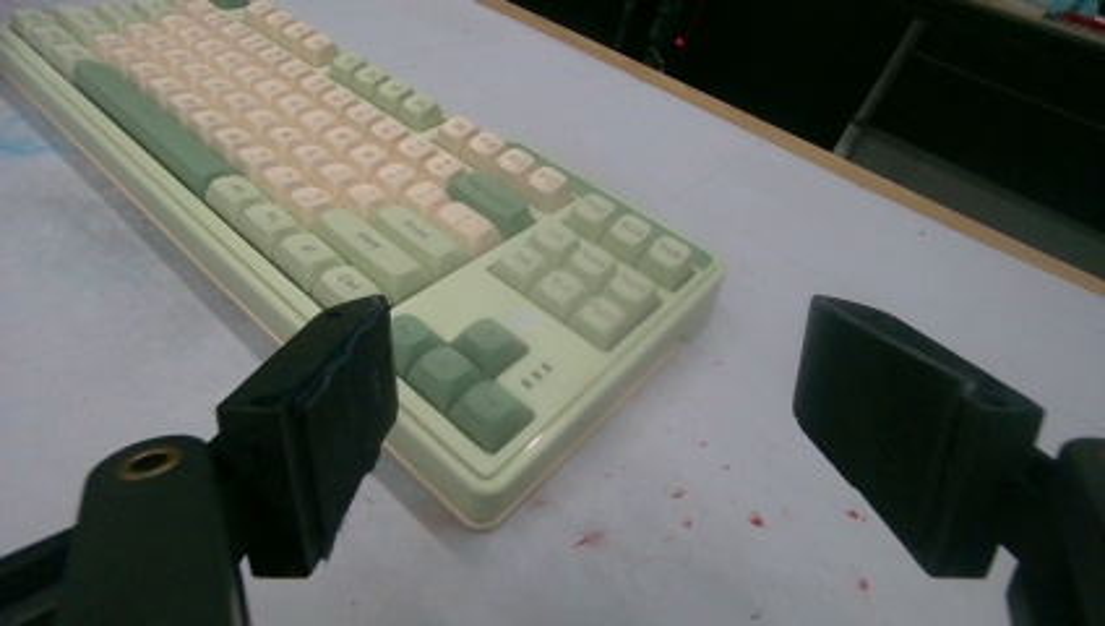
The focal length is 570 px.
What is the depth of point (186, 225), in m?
0.212
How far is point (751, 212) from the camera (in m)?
0.353
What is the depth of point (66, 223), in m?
0.226
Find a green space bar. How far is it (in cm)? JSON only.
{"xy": [186, 157], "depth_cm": 22.8}
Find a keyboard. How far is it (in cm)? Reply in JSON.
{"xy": [334, 191], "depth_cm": 23.3}
